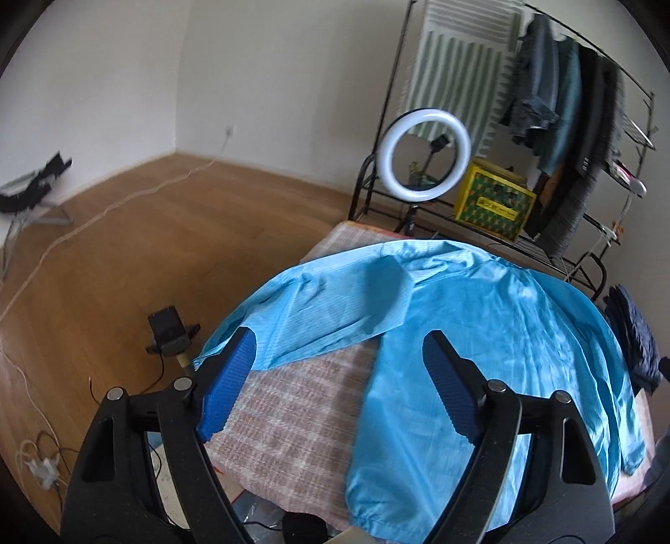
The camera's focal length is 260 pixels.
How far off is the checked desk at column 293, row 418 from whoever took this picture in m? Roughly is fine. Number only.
0.28
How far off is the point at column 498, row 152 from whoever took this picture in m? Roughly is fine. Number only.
0.97
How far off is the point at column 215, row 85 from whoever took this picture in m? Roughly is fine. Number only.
1.43
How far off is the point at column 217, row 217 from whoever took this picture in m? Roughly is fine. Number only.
1.16
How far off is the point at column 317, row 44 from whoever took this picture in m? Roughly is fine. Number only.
1.11
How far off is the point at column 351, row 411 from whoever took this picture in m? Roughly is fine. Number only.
0.30
